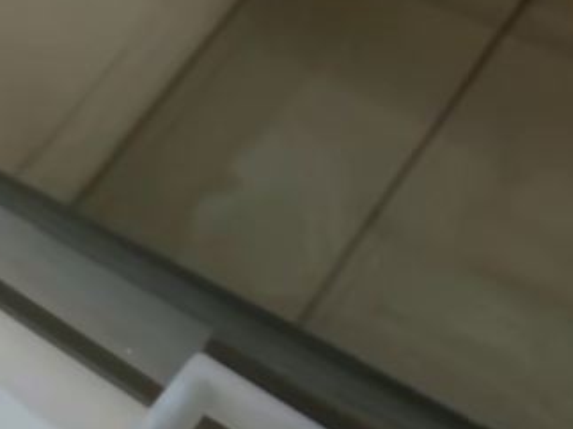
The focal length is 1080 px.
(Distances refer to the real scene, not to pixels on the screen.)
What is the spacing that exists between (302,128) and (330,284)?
0.142 feet

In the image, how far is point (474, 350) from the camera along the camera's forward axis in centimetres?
22.6

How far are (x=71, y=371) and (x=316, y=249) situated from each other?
61 millimetres

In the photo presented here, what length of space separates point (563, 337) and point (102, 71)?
0.130m

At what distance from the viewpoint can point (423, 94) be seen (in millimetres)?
261

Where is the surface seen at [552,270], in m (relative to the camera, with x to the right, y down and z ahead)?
(0.057, 0.012, 0.233)

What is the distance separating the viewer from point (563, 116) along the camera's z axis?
25.2 centimetres

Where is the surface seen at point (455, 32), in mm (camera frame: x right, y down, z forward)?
(41, -45, 269)

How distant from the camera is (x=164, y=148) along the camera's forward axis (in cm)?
26.5

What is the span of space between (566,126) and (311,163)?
59 mm

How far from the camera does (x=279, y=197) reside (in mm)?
253

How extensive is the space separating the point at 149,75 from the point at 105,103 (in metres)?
0.014

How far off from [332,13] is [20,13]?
80 millimetres

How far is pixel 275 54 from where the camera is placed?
0.900 ft

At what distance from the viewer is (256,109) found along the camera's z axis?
0.267m

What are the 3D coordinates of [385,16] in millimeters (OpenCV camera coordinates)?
(25, -50, 275)

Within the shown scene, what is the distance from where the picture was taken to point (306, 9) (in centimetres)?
28.0

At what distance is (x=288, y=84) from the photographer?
269 mm
